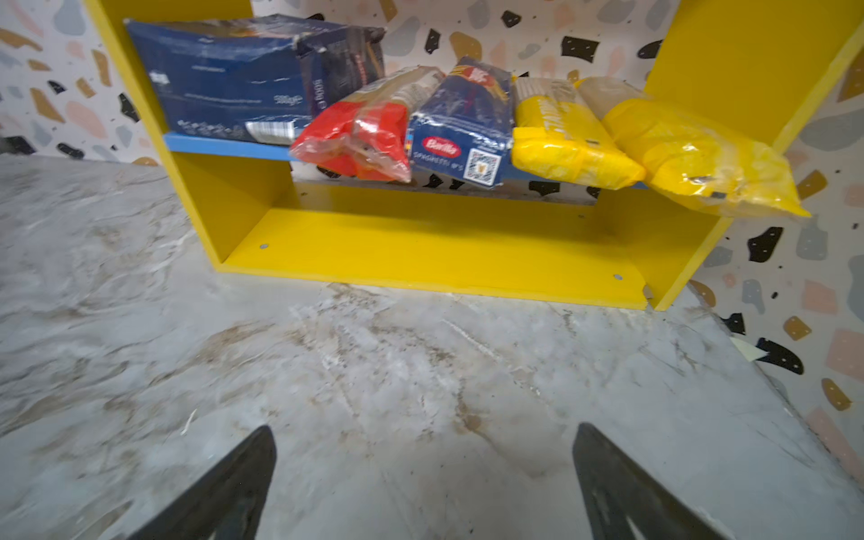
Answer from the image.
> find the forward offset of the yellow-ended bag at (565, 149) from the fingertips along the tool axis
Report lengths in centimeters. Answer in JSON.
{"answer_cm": 15.5}
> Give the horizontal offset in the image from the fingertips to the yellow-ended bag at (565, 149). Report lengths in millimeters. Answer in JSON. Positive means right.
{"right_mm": 98}
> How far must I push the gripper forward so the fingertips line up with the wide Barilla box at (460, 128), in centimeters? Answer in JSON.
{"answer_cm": 15.2}
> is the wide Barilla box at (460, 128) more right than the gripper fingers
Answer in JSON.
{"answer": true}
